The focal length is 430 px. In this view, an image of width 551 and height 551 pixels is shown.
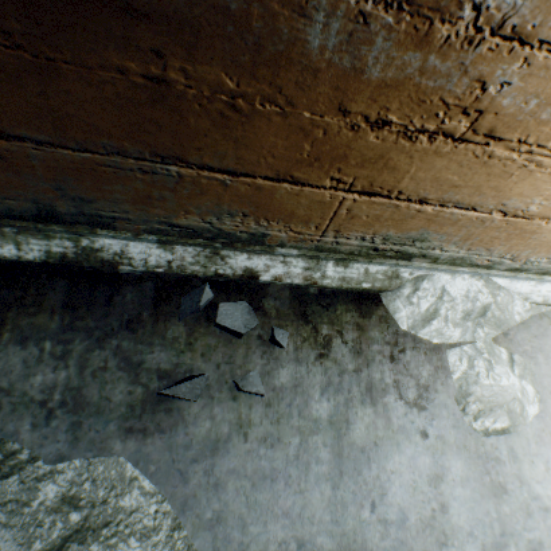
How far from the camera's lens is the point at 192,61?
1.03 meters

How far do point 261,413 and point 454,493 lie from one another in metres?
0.85

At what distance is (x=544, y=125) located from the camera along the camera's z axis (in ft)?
3.79

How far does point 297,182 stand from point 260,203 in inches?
7.2

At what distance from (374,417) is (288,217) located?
902 millimetres

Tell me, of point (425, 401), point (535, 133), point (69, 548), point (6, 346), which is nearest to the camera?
point (535, 133)

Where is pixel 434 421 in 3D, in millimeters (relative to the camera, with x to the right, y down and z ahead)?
(696, 630, 1813)

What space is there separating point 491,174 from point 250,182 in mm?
808

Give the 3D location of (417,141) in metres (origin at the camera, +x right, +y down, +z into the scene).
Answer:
(0.43, -0.40, 1.24)

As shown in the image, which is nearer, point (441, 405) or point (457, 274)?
point (441, 405)

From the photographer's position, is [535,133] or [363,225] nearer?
[535,133]

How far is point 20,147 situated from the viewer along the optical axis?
1328 millimetres

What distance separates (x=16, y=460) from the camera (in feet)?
4.92

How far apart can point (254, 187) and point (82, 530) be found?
1.19m

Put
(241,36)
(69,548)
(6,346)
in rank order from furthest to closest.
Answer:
(6,346), (69,548), (241,36)

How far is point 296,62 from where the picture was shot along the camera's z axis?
102cm

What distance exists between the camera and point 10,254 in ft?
5.75

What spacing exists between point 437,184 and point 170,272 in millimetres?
1118

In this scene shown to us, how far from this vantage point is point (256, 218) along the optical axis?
5.37 feet

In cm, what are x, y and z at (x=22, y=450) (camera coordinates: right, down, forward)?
(-81, 57, 153)

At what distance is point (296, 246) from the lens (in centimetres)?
183

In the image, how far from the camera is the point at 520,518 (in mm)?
1701

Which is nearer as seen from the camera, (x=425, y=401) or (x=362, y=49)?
(x=362, y=49)
